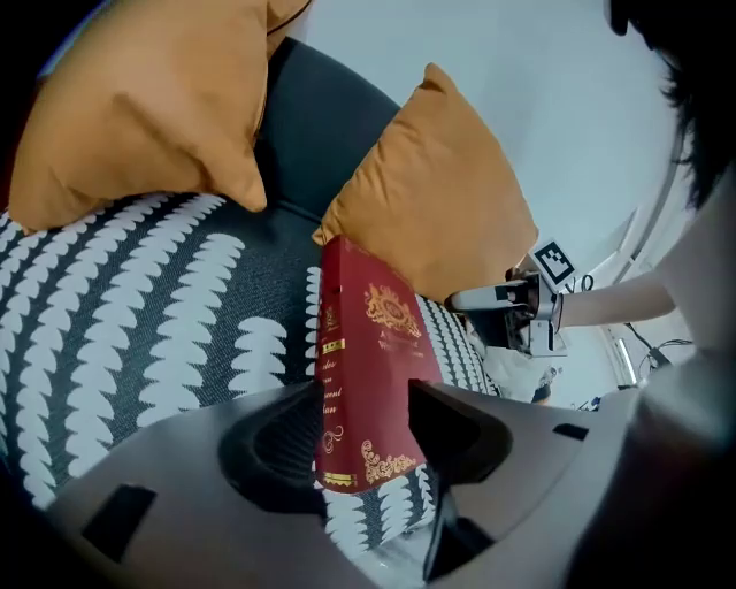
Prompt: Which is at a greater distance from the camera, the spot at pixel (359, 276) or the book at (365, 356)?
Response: The spot at pixel (359, 276)

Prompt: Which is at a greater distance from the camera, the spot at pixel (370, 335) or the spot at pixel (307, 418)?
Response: The spot at pixel (370, 335)

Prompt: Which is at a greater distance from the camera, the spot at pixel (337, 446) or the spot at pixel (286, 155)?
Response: The spot at pixel (286, 155)

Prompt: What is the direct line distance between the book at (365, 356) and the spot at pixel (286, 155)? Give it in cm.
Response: 35.7 cm

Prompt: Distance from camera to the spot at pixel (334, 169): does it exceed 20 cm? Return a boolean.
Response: True

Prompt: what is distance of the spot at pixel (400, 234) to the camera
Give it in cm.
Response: 29.2 cm

